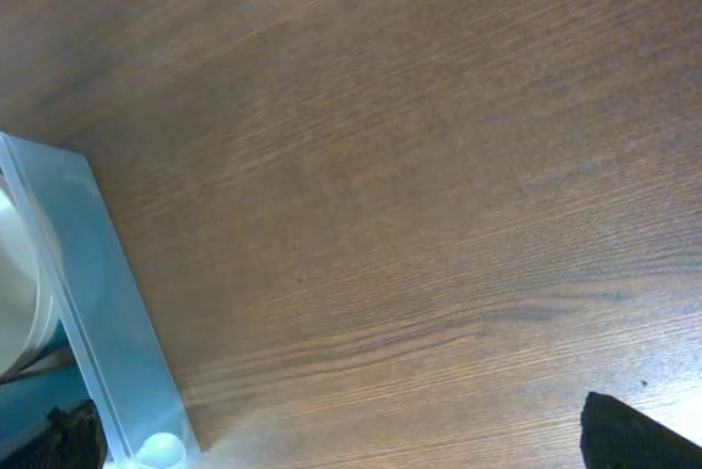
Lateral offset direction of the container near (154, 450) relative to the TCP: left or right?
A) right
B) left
B

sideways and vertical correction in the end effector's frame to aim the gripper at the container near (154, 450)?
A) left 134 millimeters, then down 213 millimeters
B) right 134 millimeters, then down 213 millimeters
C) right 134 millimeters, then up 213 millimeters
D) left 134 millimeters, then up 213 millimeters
A

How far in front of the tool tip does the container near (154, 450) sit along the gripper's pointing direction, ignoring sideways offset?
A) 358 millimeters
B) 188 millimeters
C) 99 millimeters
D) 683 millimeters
B

